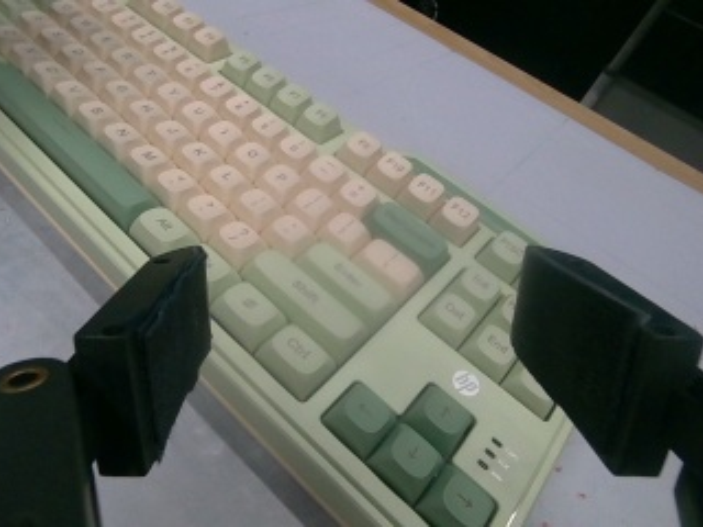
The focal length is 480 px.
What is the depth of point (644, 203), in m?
0.339
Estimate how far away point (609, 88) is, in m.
1.433
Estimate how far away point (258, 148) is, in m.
0.219
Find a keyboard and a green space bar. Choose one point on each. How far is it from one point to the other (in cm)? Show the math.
Keyboard: pixel (165, 143), depth ≈ 21.1 cm
Green space bar: pixel (97, 172), depth ≈ 19.0 cm
Offset across the image ≈ 2.6 cm
Depth offset = 21.1 - 19.0 = 2.1 cm
Straight-line distance = √(offset across the image² + depth offset²) = √(2.6² + 2.1²) = 3.3 cm
